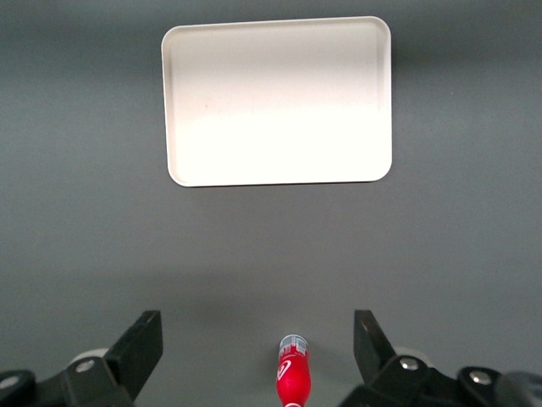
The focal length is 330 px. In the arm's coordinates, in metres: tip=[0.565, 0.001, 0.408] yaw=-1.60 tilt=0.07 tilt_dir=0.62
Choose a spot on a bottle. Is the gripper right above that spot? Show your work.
Bottle: at (292, 372)
Where the gripper would land: (280, 217)
Error right in the picture: about 0.017 m
Error up in the picture: about -0.218 m
Picture right, in the arm's axes = (cos(yaw), sin(yaw)) = (cos(-1.60), sin(-1.60)) = (-0.029, -1.000)
Picture up, in the arm's axes = (-sin(yaw), cos(yaw)) = (1.000, -0.029)
Move = error right * picture right + error up * picture up = 0.017 * (-0.029, -1.000) + (-0.218) * (1.000, -0.029) = (-0.218, -0.011) m
Target = tip + move = (0.565, 0.001) + (-0.218, -0.011) = (0.347, -0.010) m
Distance to move = sqrt((-0.218)^2 + (-0.011)^2) = 0.218 m
Lined up (within 0.02 m)? 0.218 >= 0.02, so no
